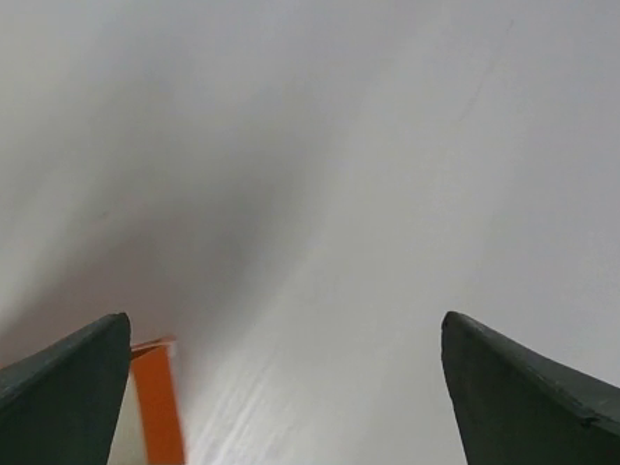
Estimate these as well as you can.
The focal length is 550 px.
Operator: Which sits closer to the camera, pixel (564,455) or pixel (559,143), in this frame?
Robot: pixel (564,455)
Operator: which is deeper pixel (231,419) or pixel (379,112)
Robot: pixel (379,112)
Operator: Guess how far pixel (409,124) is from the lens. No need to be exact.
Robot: 42cm
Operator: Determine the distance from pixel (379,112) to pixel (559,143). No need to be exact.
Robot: 15cm
